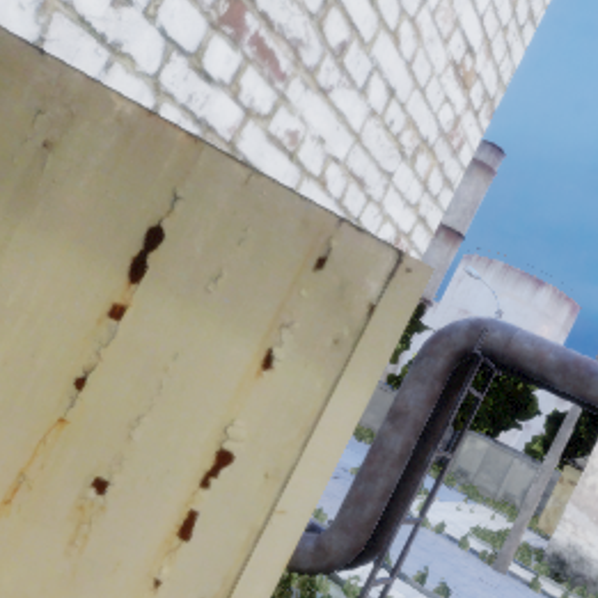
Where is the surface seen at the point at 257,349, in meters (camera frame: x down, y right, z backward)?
(0.17, -0.13, -2.43)

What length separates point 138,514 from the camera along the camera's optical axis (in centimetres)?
238

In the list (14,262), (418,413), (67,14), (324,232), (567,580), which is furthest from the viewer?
(567,580)

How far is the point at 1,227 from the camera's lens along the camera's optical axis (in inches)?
90.4

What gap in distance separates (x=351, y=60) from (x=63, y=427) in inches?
154

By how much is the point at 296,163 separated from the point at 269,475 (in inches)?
130

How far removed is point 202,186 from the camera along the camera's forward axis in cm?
239

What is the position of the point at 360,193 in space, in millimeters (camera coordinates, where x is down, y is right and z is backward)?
(-882, 550, -6233)

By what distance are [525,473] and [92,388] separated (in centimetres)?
4730

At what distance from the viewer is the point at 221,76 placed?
14.6 feet

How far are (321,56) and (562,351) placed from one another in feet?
20.2

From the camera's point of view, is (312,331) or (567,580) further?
(567,580)

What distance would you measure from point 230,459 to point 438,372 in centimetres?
824

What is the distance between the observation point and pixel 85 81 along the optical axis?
2.32 metres

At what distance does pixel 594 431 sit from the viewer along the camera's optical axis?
168 feet

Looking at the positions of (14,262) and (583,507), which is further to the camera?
(583,507)

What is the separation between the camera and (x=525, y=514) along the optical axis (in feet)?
75.5

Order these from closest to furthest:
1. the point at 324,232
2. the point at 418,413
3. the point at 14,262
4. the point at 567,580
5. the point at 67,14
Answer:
1. the point at 14,262
2. the point at 324,232
3. the point at 67,14
4. the point at 418,413
5. the point at 567,580

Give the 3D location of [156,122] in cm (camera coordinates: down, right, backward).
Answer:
(-55, -43, -236)

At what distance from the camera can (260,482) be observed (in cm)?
244

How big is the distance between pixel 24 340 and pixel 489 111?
6.47 metres

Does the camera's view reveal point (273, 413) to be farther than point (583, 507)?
No

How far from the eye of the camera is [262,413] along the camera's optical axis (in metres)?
2.44
